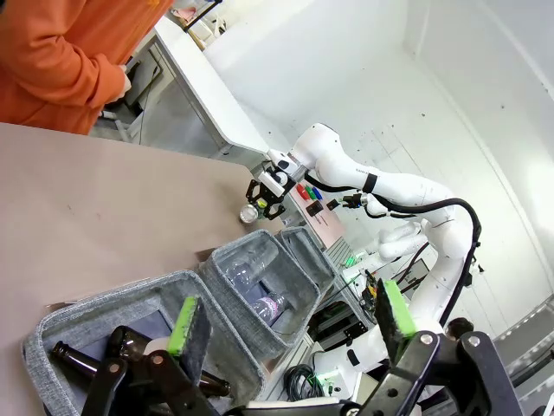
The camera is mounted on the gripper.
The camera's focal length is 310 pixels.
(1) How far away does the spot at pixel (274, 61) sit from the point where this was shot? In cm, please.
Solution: approximately 221.7 centimetres
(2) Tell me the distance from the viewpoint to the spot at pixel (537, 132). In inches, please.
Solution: approximately 83.8 inches
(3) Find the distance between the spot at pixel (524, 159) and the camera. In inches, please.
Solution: approximately 99.6 inches
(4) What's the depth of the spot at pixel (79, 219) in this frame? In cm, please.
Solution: approximately 42.1 centimetres
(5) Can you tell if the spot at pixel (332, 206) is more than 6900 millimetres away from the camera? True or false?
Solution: false
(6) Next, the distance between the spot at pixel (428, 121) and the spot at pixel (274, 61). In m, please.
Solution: approximately 2.029 metres
